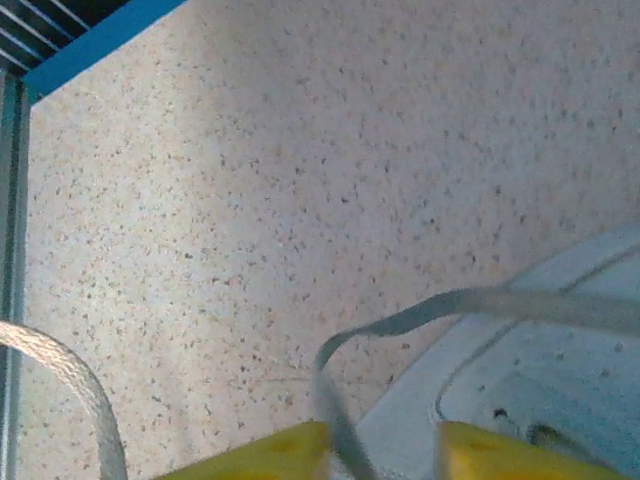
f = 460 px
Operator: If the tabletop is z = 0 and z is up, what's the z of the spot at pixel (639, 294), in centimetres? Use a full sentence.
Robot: Relative to the tabletop, the height of the spot at pixel (639, 294) is 5 cm.
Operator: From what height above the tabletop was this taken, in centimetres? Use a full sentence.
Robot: The camera is 19 cm above the tabletop.
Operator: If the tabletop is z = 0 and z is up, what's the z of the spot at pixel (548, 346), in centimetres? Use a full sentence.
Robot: Measured up from the tabletop, the spot at pixel (548, 346) is at 5 cm.
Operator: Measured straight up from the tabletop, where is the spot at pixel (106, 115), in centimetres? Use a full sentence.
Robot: Measured up from the tabletop, the spot at pixel (106, 115) is at 0 cm.
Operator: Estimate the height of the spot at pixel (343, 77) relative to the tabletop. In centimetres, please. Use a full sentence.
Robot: The spot at pixel (343, 77) is 0 cm above the tabletop.
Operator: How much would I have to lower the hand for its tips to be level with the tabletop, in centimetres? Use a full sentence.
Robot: To bring its tips level with the tabletop, the hand must descend 9 cm.
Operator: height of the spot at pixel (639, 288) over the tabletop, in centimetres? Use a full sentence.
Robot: The spot at pixel (639, 288) is 5 cm above the tabletop.
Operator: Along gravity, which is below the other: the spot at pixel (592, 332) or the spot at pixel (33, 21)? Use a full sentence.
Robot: Of the spot at pixel (592, 332) and the spot at pixel (33, 21), the spot at pixel (33, 21) is lower.
